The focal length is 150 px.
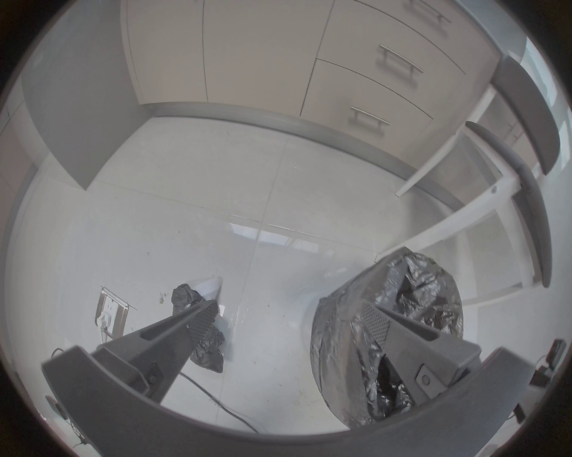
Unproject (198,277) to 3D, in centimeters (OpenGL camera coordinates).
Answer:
(-20.7, -11.7, -32.7)

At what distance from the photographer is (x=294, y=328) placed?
12.62 inches

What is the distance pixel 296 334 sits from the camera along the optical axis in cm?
31.5

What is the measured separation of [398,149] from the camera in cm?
50.1

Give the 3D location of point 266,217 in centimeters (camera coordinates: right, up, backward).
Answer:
(-5.4, 3.0, -42.8)

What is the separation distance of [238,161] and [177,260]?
371mm

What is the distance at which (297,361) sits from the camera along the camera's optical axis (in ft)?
0.941

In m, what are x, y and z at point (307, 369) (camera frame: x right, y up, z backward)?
(0.052, -0.334, -0.281)

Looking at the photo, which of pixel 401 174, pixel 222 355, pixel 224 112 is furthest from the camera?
pixel 401 174

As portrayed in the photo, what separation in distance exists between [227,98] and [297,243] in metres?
0.593

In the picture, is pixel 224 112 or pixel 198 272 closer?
pixel 198 272

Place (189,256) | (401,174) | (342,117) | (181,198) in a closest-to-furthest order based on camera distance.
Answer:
(189,256) < (181,198) < (342,117) < (401,174)

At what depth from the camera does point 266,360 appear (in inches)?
10.97

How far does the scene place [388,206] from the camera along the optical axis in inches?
21.68

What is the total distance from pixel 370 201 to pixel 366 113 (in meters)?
0.319

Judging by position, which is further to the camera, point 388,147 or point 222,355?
point 388,147

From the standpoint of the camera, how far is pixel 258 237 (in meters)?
0.400

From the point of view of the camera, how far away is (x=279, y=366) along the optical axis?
0.905 feet

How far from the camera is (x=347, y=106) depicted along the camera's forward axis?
423mm

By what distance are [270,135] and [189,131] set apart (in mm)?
362

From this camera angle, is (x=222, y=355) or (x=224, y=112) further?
(x=224, y=112)

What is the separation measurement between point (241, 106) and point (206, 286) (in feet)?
2.174

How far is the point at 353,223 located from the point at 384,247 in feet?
0.462
